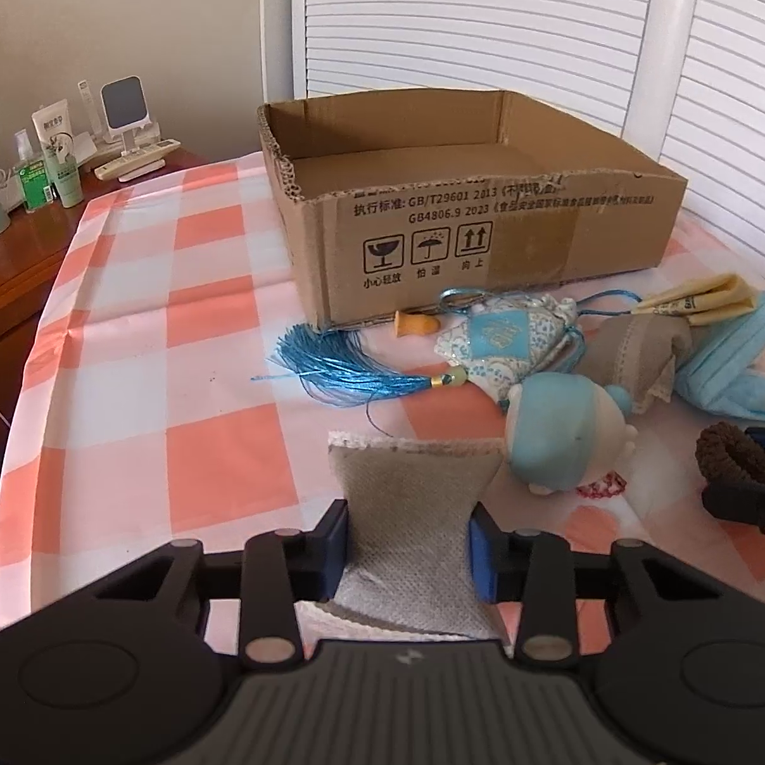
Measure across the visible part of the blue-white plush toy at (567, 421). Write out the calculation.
Physical size ≈ 4.3 cm
Edges: (559, 373), (579, 485)
Apparent size = √((579 - 559)² + (485 - 373)²) = 114 px
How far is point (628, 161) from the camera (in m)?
0.294
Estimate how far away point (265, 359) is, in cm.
23.2
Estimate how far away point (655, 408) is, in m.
0.218
